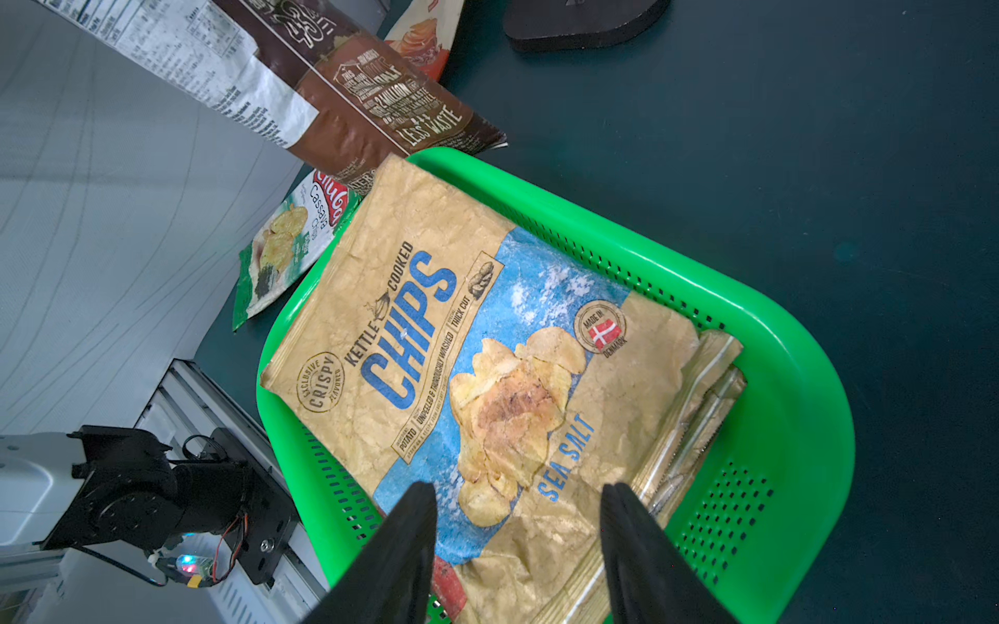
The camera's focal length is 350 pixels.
1. My fingers vs the tan bag located at (476, 369): how far apart, left to right? Measure in centimetres.
Just about 2.5 centimetres left.
2. Looking at this frame, how far are the fingertips from the green basket located at (761, 508)? Measure in centimetres.
Approximately 14.0 centimetres.
